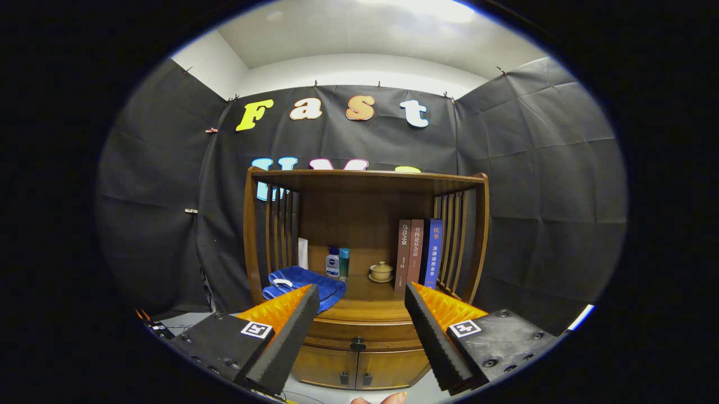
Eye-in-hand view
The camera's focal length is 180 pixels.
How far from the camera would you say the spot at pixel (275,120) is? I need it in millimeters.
It's 1061 mm away.
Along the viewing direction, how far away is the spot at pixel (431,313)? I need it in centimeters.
It's about 8.9 cm away.
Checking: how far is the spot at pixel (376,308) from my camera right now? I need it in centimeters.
Estimated at 42.5 cm.
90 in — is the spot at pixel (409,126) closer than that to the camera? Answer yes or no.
yes
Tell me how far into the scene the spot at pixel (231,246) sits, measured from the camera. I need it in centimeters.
About 101.6 cm from the camera.
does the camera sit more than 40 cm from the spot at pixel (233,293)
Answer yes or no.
yes
